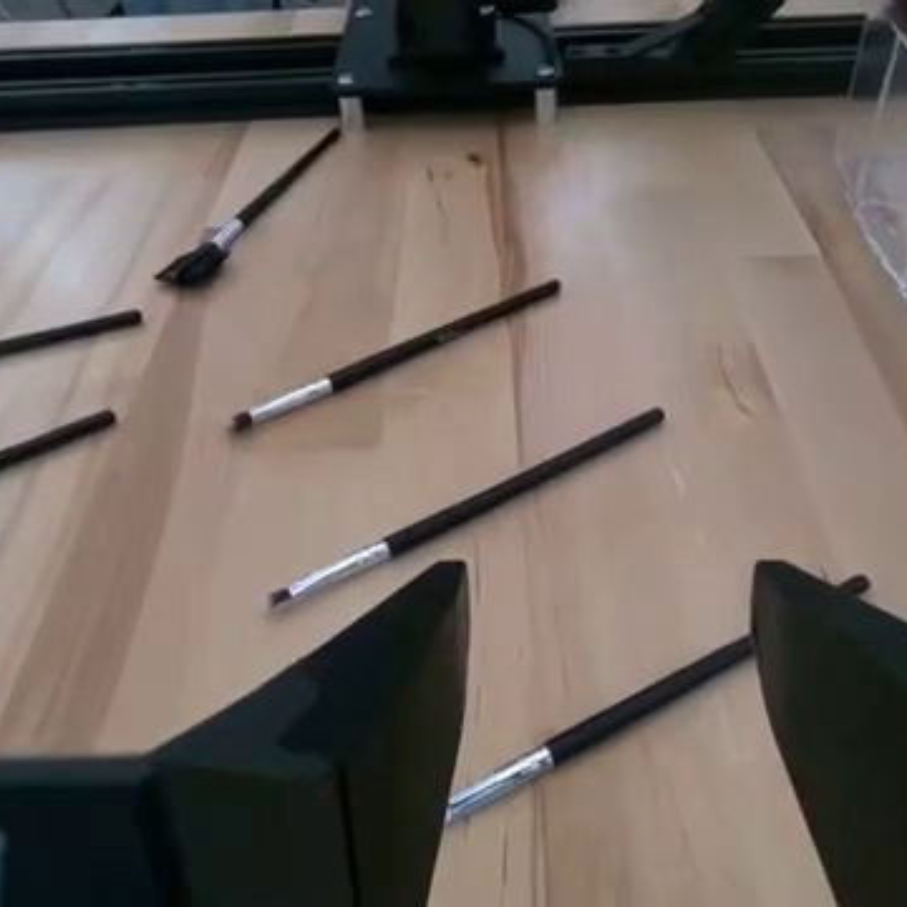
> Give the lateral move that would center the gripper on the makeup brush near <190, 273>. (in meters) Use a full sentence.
The side offset from the fingertips to the makeup brush near <190, 273> works out to 0.158 m to the left.
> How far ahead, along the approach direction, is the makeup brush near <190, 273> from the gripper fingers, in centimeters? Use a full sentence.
Along the gripper's pointing direction, the makeup brush near <190, 273> lies ahead of the fingertips by 25.0 cm.
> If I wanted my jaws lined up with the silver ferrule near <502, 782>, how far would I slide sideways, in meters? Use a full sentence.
Lining my fingers up with the silver ferrule near <502, 782> takes a sideways move of 0.019 m to the left.
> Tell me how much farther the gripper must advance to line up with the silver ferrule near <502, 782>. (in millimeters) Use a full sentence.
In the pointing direction, the distance still to close between the jaws and the silver ferrule near <502, 782> is 59 mm.
